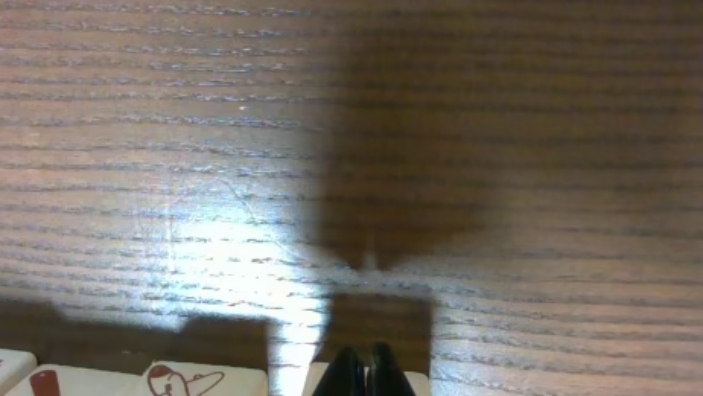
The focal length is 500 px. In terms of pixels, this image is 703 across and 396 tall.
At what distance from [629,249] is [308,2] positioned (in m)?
0.090

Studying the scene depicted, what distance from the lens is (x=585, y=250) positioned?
0.112 metres

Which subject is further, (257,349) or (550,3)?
(257,349)

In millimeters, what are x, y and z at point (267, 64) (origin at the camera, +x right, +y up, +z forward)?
(-18, 29, 108)

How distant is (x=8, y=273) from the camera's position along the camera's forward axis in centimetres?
12.3

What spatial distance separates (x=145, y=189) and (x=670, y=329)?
5.06 inches

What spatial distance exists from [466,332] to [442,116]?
5.2 cm

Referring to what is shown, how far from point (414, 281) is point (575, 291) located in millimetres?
38

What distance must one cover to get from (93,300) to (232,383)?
4.1 centimetres

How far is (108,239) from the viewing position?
0.391 feet

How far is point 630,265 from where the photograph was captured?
11.3cm

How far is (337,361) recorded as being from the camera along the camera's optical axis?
0.277 ft

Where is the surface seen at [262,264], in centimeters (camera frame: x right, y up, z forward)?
(-2.1, -1.6, 11.8)

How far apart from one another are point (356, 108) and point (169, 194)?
1.89 inches

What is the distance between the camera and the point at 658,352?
0.117 m

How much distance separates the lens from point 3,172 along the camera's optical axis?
117mm

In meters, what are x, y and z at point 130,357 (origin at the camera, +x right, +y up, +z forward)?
(-0.057, -0.041, 0.126)

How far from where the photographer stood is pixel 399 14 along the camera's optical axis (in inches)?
4.11

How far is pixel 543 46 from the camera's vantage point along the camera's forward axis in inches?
4.09
